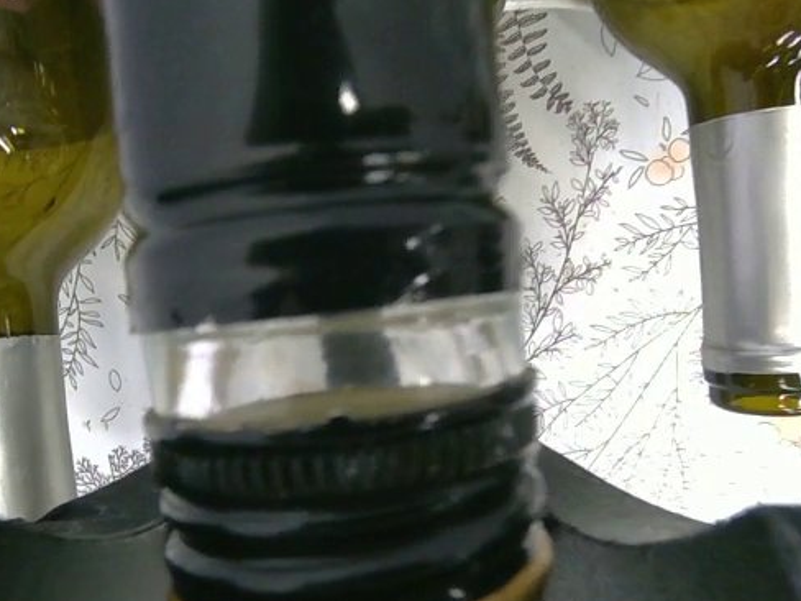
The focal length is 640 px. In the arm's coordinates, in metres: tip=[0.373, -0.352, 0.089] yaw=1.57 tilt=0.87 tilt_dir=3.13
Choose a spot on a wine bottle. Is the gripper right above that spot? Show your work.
Wine bottle: pixel (744, 5)
Going straight down, the gripper lands at: (368, 397)
Error right in the picture ≈ 0.078 m
Error up in the picture ≈ 0.085 m
Picture right, in the arm's axes = (cos(yaw), sin(yaw)) = (cos(1.57), sin(1.57)) = (0.001, 1.000)
Picture up, in the arm's axes = (-sin(yaw), cos(yaw)) = (-1.000, 0.001)
Move = error right · picture right + error up · picture up = 0.078 · (0.001, 1.000) + 0.085 · (-1.000, 0.001) = (-0.085, 0.078) m
Goal = tip + move = (0.373, -0.352) + (-0.085, 0.078) = (0.288, -0.274) m
Length of the move = √((-0.085)² + 0.078²) = 0.115 m
Lined up (within 0.02 m)? 0.115 ≥ 0.02, so no
